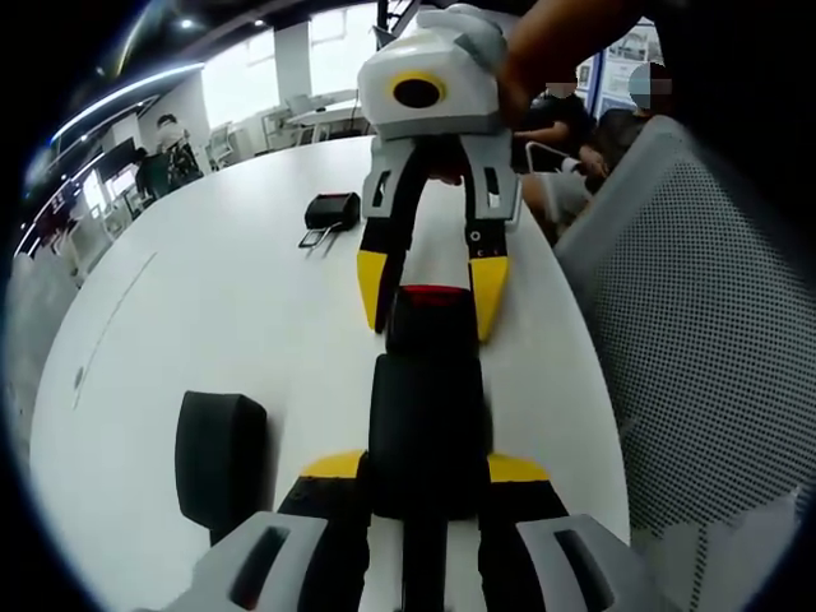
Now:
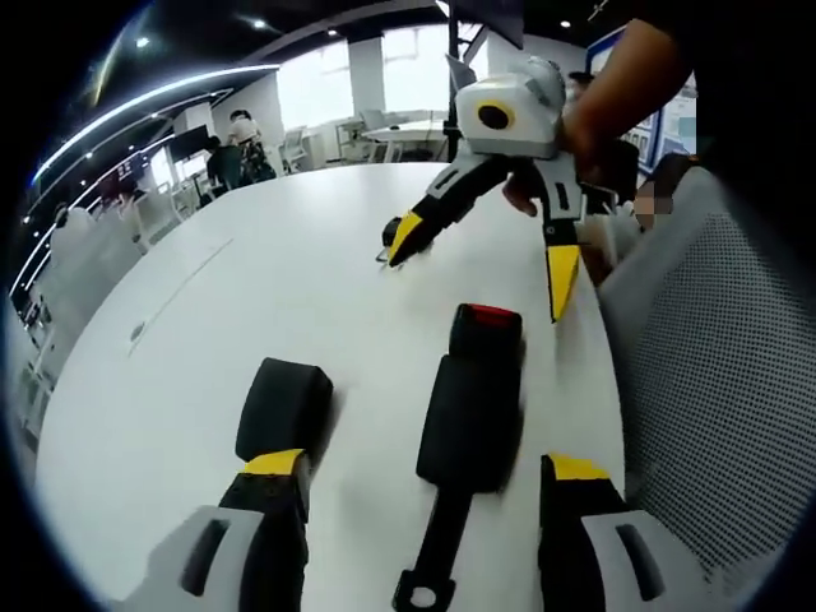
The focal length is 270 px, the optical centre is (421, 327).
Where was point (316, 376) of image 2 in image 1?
[242, 406]
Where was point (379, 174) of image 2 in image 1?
[306, 155]
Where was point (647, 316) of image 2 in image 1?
[612, 275]
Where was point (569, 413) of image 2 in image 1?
[543, 398]
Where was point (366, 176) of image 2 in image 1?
[293, 160]
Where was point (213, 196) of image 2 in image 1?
[142, 210]
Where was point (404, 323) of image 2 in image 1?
[335, 319]
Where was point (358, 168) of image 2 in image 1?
[285, 154]
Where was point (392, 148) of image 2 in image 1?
[318, 131]
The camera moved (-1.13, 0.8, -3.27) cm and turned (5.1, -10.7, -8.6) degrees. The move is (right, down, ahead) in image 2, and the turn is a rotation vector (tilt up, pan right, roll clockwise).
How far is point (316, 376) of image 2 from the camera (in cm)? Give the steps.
Match in image 1: (242, 406)
Lens distortion: too large to triangulate
Depth: about 15.8 cm
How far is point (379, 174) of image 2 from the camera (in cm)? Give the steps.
Match in image 1: (306, 155)
Lens distortion: too large to triangulate
Depth: about 57.9 cm
